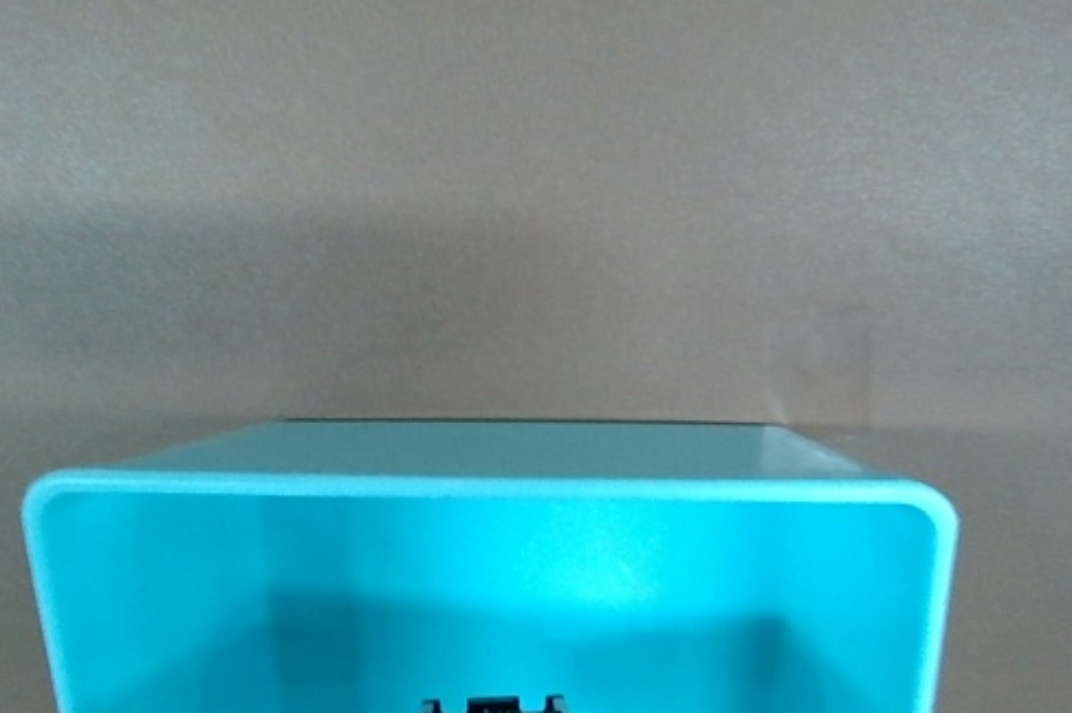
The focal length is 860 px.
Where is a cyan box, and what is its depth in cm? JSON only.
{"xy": [727, 593], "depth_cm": 21.1}
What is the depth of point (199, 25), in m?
0.182
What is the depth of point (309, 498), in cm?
21.0
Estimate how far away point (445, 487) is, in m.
0.139
